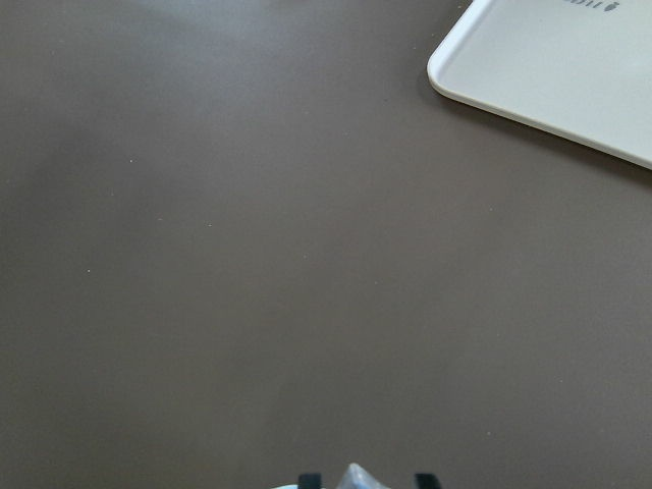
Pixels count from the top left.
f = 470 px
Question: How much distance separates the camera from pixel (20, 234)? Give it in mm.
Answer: About 397 millimeters.

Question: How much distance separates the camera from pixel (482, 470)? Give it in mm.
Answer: About 270 millimeters.

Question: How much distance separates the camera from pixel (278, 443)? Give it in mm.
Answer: About 291 millimeters.

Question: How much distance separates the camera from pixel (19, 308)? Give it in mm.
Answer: About 362 millimeters.

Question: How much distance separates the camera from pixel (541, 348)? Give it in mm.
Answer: About 299 millimeters.

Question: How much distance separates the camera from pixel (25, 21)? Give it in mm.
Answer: About 554 millimeters.

